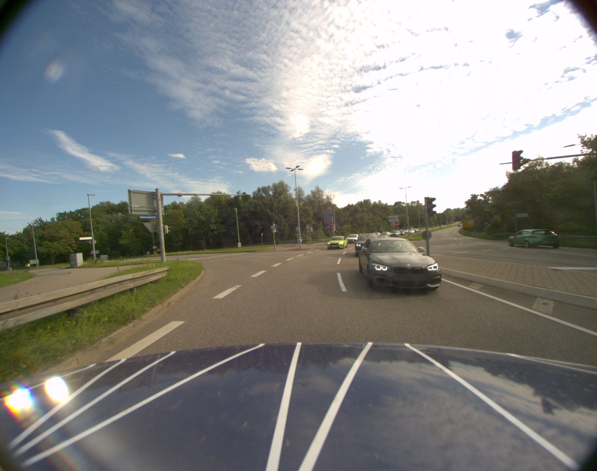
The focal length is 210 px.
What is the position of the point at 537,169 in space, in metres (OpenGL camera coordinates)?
(32.19, 9.30, -28.40)

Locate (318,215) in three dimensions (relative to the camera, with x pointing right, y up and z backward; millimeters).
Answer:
(6204, 7181, -68560)

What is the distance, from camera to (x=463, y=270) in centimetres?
796

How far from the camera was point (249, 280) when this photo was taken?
8152mm

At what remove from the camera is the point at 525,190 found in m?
28.0

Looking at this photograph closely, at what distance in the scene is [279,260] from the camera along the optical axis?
15.0m

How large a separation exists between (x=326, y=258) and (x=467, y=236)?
40.8 meters

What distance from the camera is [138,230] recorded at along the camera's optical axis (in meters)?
61.6

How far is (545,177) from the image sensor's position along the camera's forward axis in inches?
1171

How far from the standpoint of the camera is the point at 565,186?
21.3 m

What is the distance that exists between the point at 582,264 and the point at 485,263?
12.6ft

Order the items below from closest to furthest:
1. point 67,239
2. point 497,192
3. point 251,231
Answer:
point 497,192, point 251,231, point 67,239

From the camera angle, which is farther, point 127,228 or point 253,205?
point 127,228

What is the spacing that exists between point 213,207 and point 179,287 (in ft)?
179

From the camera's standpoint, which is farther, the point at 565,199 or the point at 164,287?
the point at 565,199

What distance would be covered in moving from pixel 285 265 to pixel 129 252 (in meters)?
76.8

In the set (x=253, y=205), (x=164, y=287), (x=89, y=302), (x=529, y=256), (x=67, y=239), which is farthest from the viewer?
(x=67, y=239)

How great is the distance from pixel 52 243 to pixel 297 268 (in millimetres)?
101669

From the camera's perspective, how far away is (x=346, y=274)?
8.82 metres

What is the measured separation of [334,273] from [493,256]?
1075 centimetres

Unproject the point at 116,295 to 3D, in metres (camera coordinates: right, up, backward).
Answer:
(-3.74, -1.17, -4.28)

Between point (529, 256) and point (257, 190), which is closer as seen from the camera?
point (529, 256)

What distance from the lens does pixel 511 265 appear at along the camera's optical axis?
9521mm
